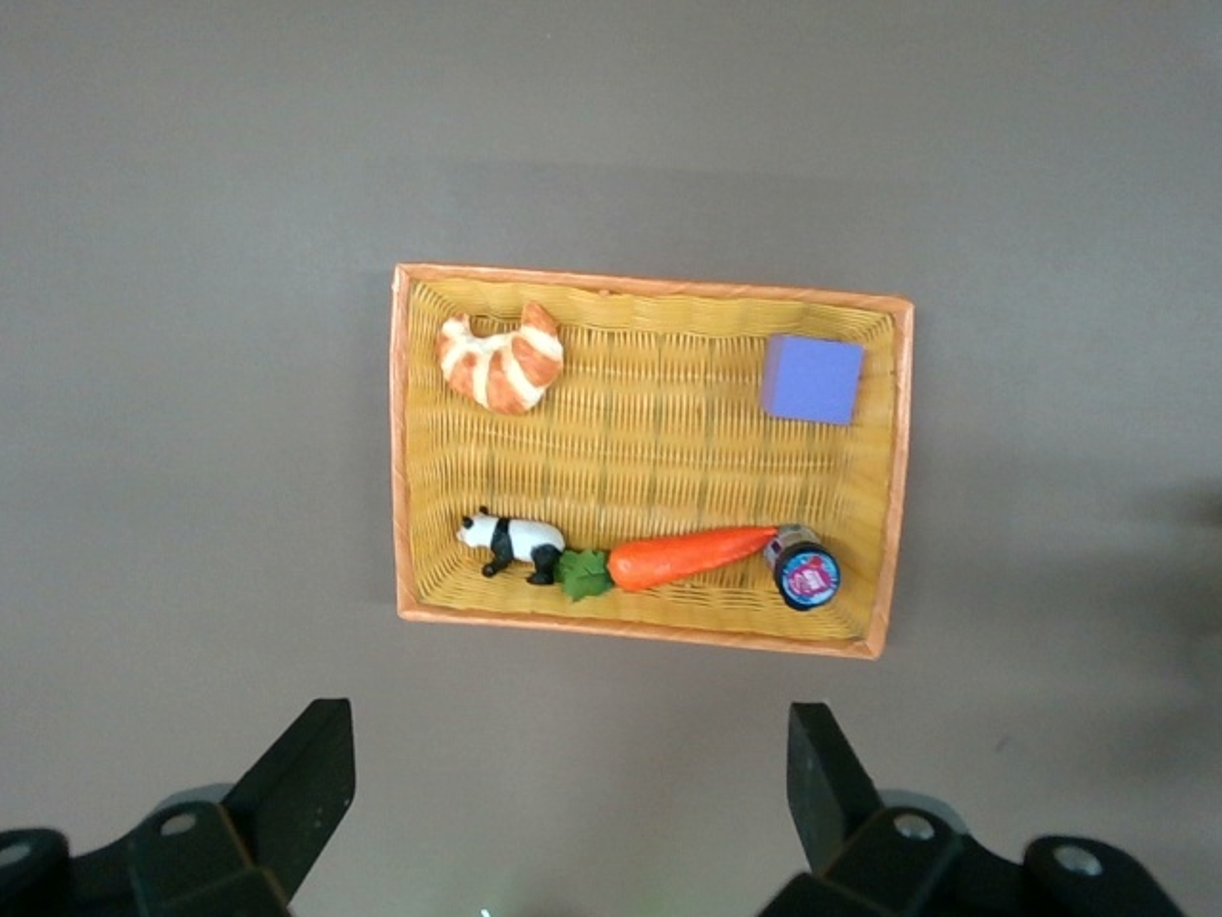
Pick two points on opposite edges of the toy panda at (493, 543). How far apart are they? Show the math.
Actual span ≈ 8.9 cm
Opposite edges: (457, 534), (558, 560)
Span in pixels = √((558 − 457)² + (560 − 534)²) = 104 px
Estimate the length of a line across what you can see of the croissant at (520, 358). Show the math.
Actual span ≈ 9.9 cm
Opposite edges: (443, 373), (563, 350)
Span in pixels = √((563 − 443)² + (373 − 350)²) = 122 px
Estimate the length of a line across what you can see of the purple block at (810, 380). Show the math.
Actual span ≈ 5.9 cm
Opposite edges: (806, 419), (816, 341)
Span in pixels = √((816 − 806)² + (419 − 341)²) = 79 px
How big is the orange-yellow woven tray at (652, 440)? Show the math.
Actual span ≈ 39.8 cm
Opposite edges: (392, 443), (903, 477)
Span in pixels = √((903 − 392)² + (477 − 443)²) = 512 px
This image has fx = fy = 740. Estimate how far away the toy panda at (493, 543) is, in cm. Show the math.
Distance from the camera = focal length × actual span ÷ span in pixels = 740 × 8.9 ÷ 104 = 63.3 cm
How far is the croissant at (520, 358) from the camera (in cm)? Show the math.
Distance from the camera = focal length × actual span ÷ span in pixels = 740 × 9.9 ÷ 122 = 60.0 cm
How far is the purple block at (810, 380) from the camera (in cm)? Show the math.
Distance from the camera = focal length × actual span ÷ span in pixels = 740 × 5.9 ÷ 79 = 55.3 cm
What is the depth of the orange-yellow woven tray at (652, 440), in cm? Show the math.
Distance from the camera = focal length × actual span ÷ span in pixels = 740 × 39.8 ÷ 512 = 57.5 cm
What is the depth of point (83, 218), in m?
0.628
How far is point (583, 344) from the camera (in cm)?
62.3
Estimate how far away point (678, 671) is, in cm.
66.7
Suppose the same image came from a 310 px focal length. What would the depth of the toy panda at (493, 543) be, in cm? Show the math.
Distance from the camera = focal length × actual span ÷ span in pixels = 310 × 8.9 ÷ 104 = 26.5 cm
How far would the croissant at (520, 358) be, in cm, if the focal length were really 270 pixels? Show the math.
Distance from the camera = focal length × actual span ÷ span in pixels = 270 × 9.9 ÷ 122 = 21.9 cm
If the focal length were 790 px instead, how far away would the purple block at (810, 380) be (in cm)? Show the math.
Distance from the camera = focal length × actual span ÷ span in pixels = 790 × 5.9 ÷ 79 = 59.0 cm
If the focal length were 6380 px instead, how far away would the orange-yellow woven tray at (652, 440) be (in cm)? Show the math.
Distance from the camera = focal length × actual span ÷ span in pixels = 6380 × 39.8 ÷ 512 = 495.9 cm
